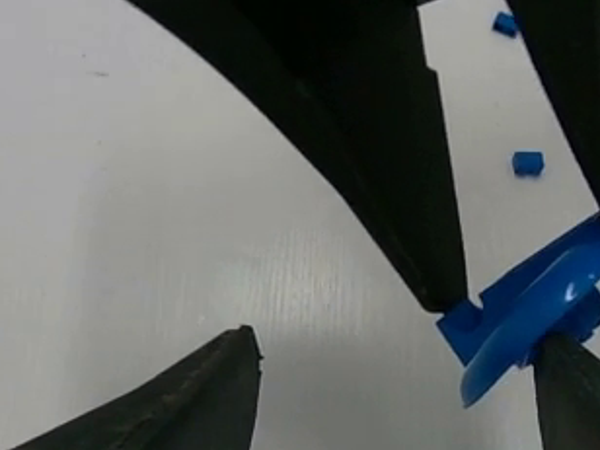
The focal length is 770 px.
### the camera and the point at x=82, y=258 less than 0.27 m apart?
No

### how far away is the point at x=47, y=213 from the camera in this shot
(Unit: m)
It's 0.396 m away.

### The point at x=207, y=104 further away than the point at x=304, y=373?
Yes

